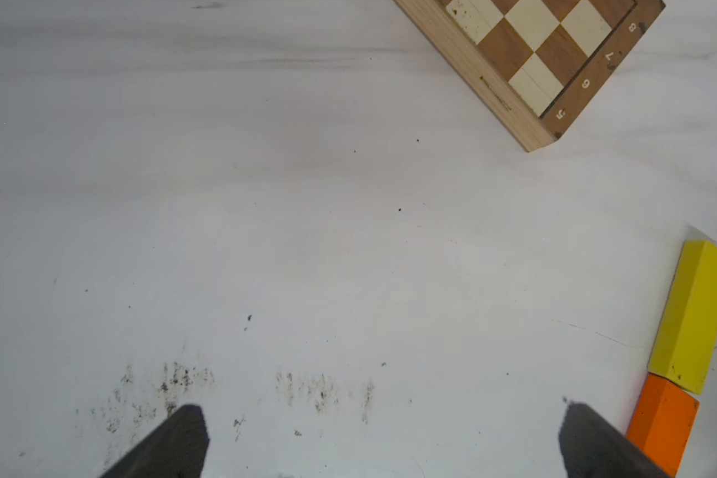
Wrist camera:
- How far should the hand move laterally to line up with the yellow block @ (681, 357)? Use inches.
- Looks like 7.3 inches to the right.
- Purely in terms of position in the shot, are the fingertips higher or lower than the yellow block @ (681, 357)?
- The fingertips are lower in the shot.
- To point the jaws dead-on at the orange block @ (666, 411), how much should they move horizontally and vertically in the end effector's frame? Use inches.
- The gripper should go 6.7 inches to the right and 4.5 inches down.
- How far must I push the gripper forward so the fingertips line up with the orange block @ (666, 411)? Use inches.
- Approximately 3.6 inches.
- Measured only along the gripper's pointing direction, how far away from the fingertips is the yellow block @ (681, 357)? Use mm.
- Close to 108 millimeters.
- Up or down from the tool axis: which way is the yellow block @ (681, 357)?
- It's down in the gripper's frame.
